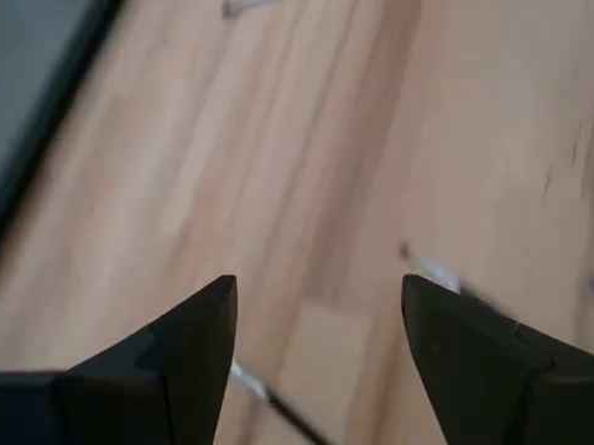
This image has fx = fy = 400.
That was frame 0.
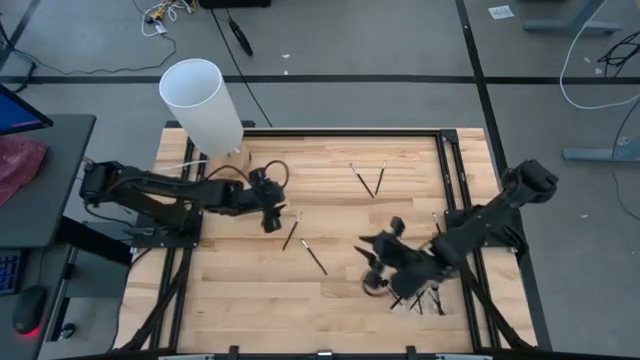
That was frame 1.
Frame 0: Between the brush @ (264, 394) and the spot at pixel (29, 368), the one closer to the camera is the brush @ (264, 394).
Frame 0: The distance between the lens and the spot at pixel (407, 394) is 8 in.
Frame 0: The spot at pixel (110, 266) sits 11 in from the camera.
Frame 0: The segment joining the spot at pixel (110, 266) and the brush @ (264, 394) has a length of 6 in.
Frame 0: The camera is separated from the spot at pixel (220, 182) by 11 in.
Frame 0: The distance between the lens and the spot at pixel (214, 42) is 13 in.
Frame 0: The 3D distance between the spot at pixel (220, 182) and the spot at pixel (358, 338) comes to 5 in.
